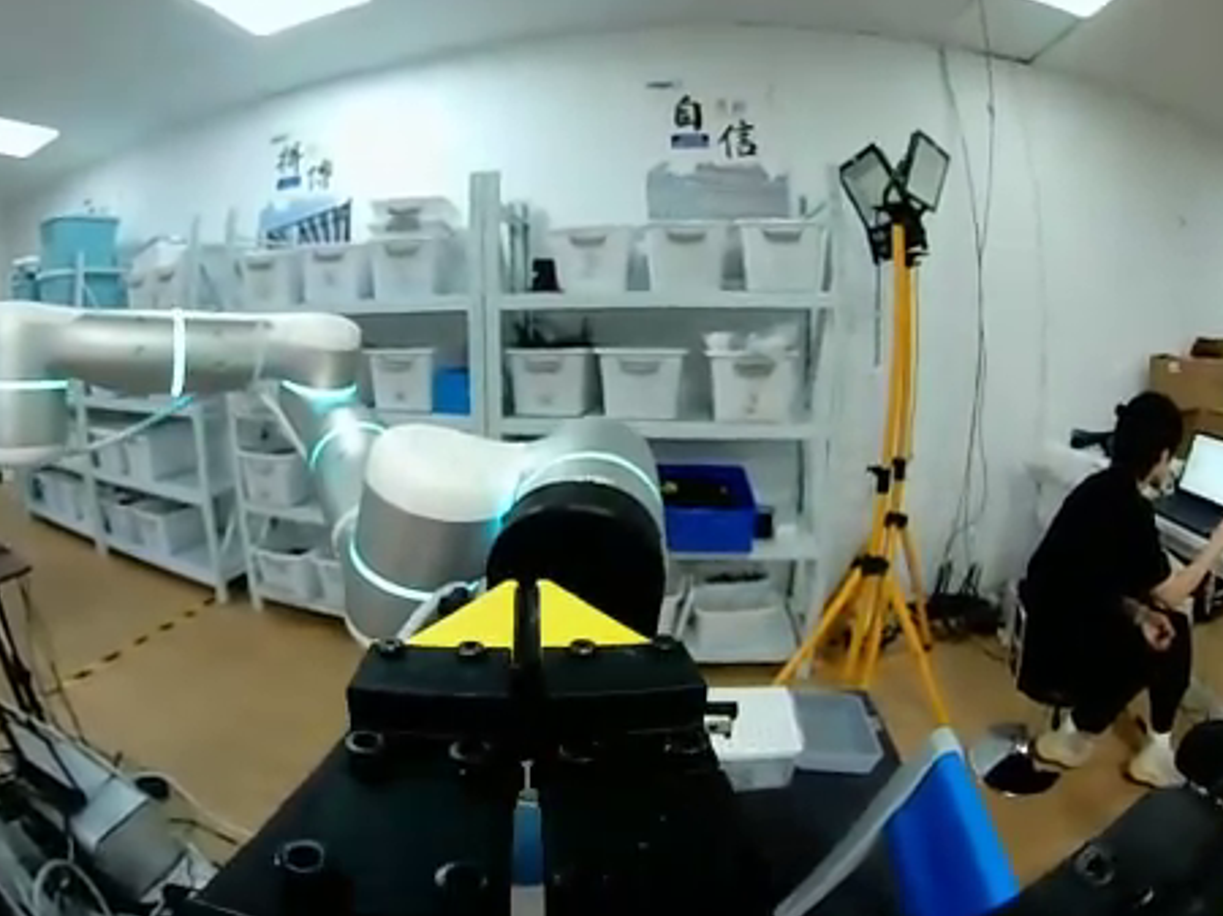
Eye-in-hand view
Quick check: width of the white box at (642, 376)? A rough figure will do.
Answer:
25 cm
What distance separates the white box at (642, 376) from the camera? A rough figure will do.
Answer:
181 cm
